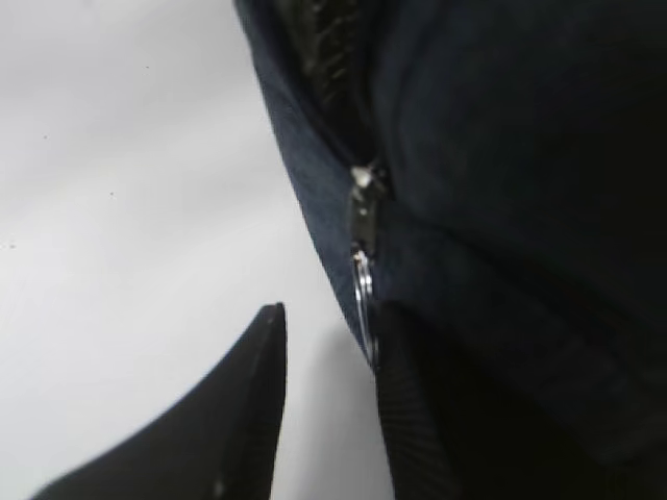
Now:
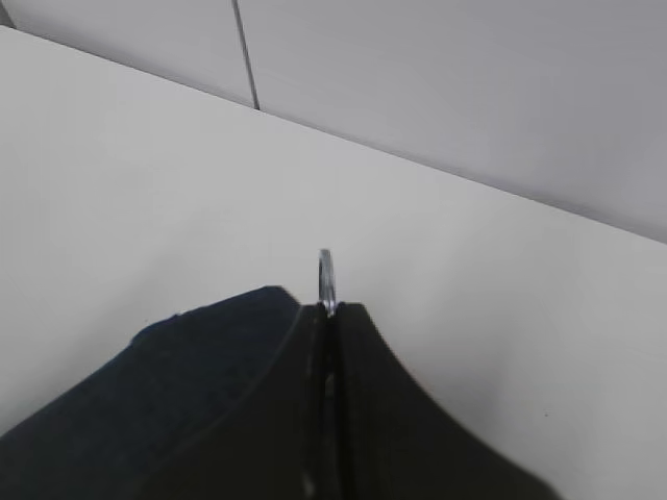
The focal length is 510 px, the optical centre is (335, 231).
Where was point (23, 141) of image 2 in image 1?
out of view
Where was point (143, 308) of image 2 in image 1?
out of view
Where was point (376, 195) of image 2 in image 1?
out of view
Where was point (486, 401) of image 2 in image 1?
out of view
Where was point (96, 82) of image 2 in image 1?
out of view
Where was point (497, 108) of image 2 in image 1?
out of view
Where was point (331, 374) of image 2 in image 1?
on the gripper
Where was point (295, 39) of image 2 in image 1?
out of view
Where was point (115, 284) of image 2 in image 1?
out of view
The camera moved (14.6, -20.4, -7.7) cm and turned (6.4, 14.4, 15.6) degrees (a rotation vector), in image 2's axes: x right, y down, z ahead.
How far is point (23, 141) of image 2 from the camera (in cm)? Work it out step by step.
Same point in image 1: out of view, so can't triangulate
Depth by eye: about 49.9 cm
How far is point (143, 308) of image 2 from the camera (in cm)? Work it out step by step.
Same point in image 1: out of view, so can't triangulate
Depth by eye: about 37.9 cm
